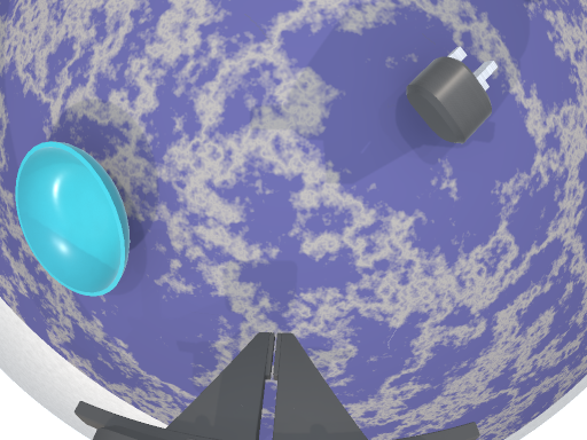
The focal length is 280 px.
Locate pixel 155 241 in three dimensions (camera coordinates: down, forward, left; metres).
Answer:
(0.014, 0.170, 0.091)

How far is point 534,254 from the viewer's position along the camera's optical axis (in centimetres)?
16.7

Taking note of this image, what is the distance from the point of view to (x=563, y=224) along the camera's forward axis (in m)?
0.155

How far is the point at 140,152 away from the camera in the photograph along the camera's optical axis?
14.7cm

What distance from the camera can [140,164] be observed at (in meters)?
0.150

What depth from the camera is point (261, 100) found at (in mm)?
136

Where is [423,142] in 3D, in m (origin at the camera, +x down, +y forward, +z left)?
(-0.043, 0.141, -0.073)

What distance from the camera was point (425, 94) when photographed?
0.106 metres

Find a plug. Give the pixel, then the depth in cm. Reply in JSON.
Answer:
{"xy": [452, 96], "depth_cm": 10.1}

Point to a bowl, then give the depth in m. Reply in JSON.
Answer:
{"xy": [72, 218], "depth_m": 0.161}

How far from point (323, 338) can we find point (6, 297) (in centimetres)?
39.2

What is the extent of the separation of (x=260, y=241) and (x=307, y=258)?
3.1cm

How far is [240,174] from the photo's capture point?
0.152 m

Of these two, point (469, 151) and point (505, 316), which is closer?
point (469, 151)

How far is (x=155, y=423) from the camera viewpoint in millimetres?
1579

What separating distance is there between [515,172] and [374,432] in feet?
1.056

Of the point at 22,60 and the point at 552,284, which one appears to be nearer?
the point at 22,60

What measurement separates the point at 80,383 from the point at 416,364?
2.454m

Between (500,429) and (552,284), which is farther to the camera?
(500,429)
